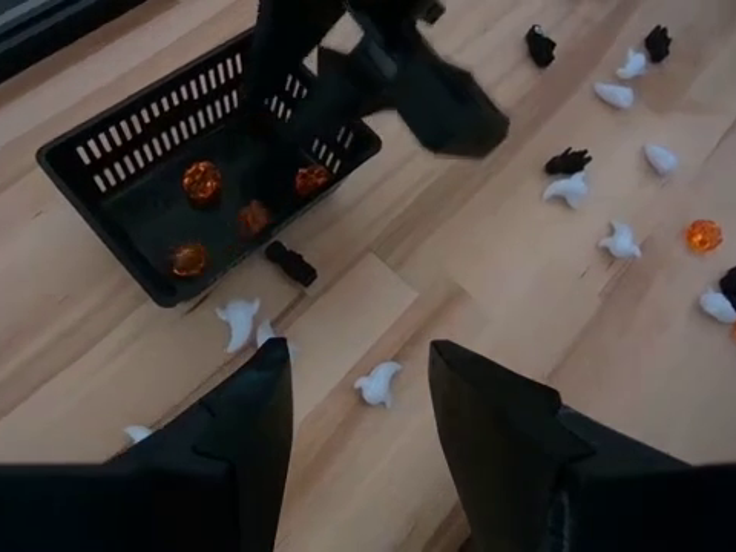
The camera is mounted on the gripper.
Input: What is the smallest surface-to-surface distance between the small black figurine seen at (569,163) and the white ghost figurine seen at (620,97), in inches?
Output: 2.6
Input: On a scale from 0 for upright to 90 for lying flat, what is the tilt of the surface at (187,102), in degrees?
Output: 10
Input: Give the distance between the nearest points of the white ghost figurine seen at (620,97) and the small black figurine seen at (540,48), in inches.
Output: 1.6
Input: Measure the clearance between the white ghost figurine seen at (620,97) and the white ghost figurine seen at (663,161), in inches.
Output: 1.5
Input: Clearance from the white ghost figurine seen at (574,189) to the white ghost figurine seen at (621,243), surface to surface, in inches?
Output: 1.0
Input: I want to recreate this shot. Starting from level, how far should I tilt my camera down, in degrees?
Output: 66
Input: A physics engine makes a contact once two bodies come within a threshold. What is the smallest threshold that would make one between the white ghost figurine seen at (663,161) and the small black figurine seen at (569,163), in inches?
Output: 2.1
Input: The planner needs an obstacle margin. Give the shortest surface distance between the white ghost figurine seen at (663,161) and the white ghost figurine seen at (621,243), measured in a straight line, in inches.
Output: 2.7
